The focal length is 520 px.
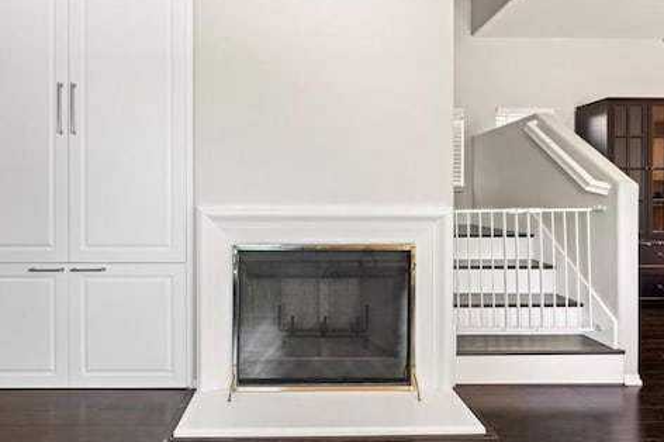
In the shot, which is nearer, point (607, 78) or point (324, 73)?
point (324, 73)

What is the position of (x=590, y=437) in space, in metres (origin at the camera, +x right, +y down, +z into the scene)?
(1.12, 0.94, 2.33)

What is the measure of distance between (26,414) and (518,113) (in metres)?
5.49

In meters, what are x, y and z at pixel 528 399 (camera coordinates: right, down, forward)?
(1.03, 0.93, 2.80)

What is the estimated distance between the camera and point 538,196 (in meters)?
4.56

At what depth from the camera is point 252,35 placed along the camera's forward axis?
2.83m

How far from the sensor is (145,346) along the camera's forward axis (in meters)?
2.82

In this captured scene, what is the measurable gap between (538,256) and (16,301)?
3764 mm

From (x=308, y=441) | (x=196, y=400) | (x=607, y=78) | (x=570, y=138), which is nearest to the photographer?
(x=308, y=441)

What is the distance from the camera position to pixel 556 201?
4.24 metres

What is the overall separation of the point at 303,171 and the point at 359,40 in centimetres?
77

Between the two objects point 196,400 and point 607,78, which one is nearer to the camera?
point 196,400

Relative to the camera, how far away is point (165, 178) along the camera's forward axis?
2.81 m

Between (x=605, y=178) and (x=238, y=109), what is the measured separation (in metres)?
2.39

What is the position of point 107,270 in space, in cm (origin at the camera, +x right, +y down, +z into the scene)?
(-123, 27, 280)

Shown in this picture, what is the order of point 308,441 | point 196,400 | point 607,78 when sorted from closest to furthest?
point 308,441 < point 196,400 < point 607,78

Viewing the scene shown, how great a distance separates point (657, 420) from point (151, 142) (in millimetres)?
2870

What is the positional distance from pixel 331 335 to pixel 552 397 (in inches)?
47.6

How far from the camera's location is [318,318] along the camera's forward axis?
9.27 ft

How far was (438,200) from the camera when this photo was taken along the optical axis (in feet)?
9.59

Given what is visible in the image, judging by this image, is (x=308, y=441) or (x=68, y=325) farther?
(x=68, y=325)

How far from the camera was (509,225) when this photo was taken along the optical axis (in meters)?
4.79

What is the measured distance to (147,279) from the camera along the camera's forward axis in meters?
2.82
